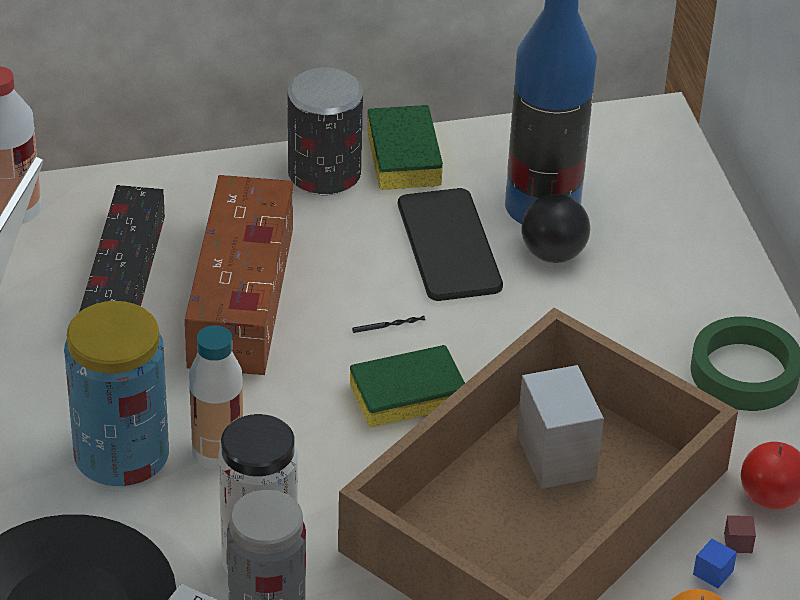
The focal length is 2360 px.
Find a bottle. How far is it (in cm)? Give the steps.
Location: (213, 393)
Edge pixels: (190, 397), (242, 397)
Size in the image = 242 - 190 = 52 px
Real size ≈ 4.5 cm
Distance = focal length * real size / size in the image = 2360 * 4.5 / 52 = 204.2 cm
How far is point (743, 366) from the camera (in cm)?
220.0
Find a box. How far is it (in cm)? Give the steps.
Location: (126, 246)
Edge pixels: (99, 244), (152, 259)
Size in the image = sqrt((152 - 99)^2 + (259 - 244)^2) = 55 px
Real size ≈ 5.2 cm
Distance = focal length * real size / size in the image = 2360 * 5.2 / 55 = 223.1 cm
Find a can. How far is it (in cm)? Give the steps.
Location: (325, 131)
Edge pixels: (325, 67), (325, 194)
Size in the image = 194 - 67 = 127 px
Real size ≈ 12.6 cm
Distance = focal length * real size / size in the image = 2360 * 12.6 / 127 = 234.1 cm
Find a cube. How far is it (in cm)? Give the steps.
Location: (740, 533)
Edge pixels: (739, 552), (740, 516)
Size in the image = sqrt((740 - 739)^2 + (552 - 516)^2) = 36 px
Real size ≈ 3.1 cm
Distance = focal length * real size / size in the image = 2360 * 3.1 / 36 = 203.2 cm
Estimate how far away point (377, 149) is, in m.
2.373
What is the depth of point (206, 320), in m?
2.133
